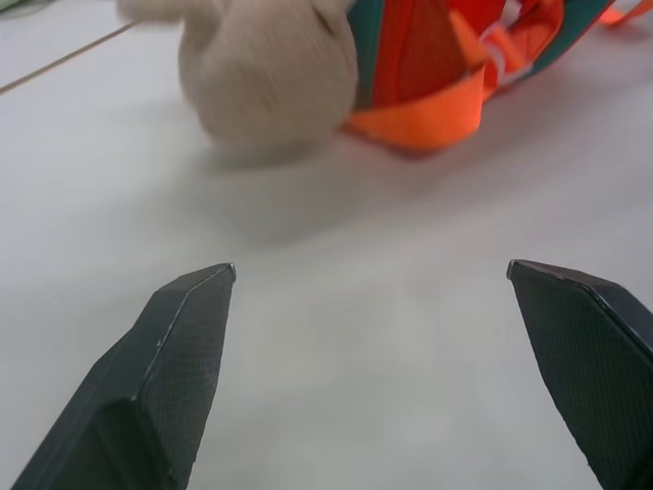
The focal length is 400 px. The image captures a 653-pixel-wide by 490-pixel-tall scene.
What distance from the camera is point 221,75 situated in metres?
0.147

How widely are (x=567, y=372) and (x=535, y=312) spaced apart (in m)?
0.016

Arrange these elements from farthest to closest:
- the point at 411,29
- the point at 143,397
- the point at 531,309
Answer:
the point at 411,29
the point at 531,309
the point at 143,397

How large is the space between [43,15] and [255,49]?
322 mm

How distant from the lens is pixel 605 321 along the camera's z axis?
6.7 cm

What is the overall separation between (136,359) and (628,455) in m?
0.078

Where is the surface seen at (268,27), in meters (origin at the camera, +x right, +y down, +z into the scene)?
(-0.020, -0.077, 0.140)

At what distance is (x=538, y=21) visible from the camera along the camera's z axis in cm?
19.0

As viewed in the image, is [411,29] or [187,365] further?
[411,29]

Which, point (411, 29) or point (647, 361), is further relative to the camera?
point (411, 29)

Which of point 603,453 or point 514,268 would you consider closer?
point 603,453

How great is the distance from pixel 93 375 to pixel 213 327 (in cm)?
2.8

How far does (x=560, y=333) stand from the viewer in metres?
0.080

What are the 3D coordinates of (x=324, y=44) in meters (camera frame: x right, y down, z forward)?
(0.000, -0.075, 0.148)

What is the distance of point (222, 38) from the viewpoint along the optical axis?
0.469 ft

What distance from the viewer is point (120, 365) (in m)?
0.060

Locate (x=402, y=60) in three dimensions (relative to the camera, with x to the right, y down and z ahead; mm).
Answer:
(33, -80, 172)

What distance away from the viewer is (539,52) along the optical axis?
0.201m

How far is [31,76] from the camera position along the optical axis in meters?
0.297

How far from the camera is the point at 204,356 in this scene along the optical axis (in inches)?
3.10

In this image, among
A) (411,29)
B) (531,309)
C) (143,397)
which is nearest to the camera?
(143,397)
